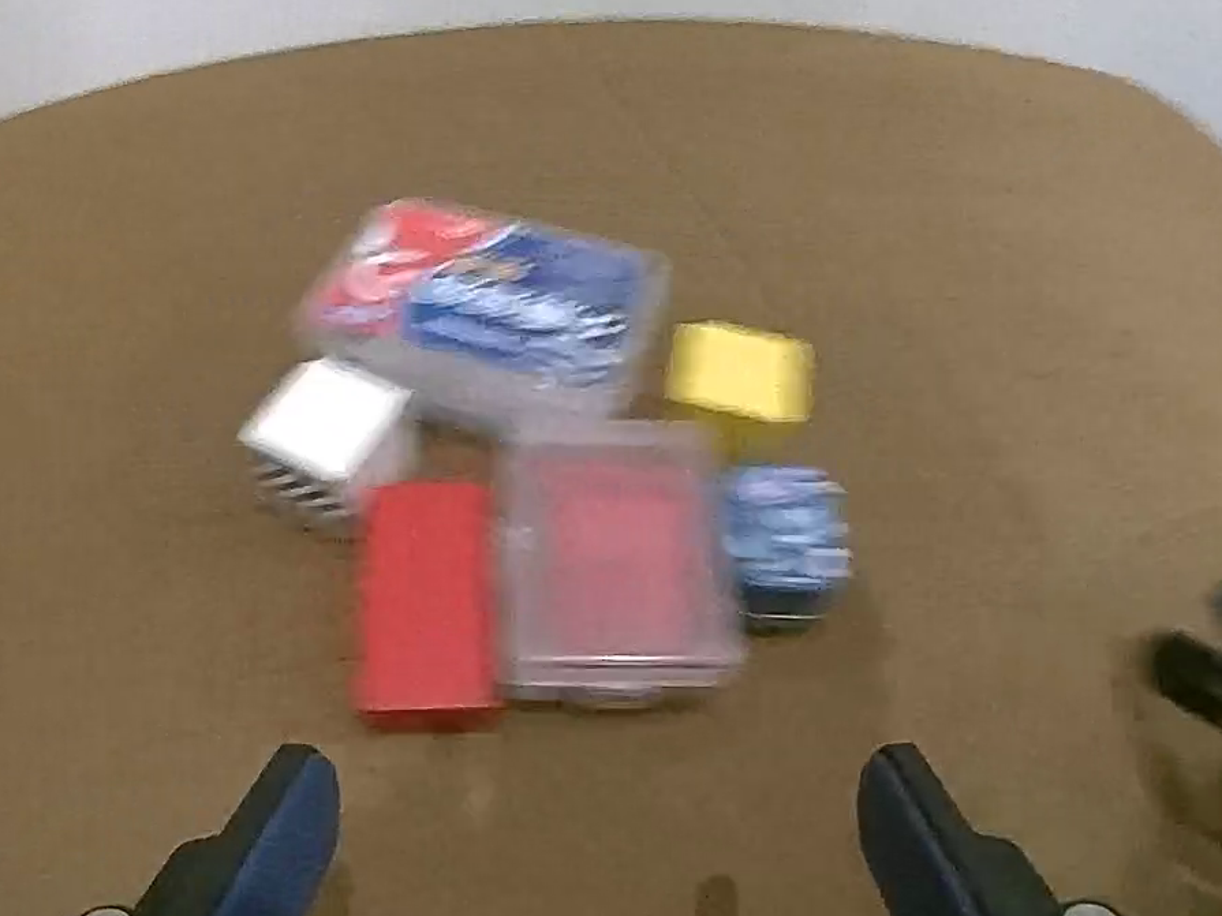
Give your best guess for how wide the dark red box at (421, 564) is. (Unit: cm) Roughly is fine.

3 cm

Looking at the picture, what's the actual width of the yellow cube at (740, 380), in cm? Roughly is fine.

3 cm

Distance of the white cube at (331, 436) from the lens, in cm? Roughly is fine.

18 cm

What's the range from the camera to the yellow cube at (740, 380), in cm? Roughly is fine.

20 cm

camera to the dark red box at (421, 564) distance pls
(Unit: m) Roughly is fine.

0.18 m

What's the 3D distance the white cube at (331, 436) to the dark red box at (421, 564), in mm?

36 mm

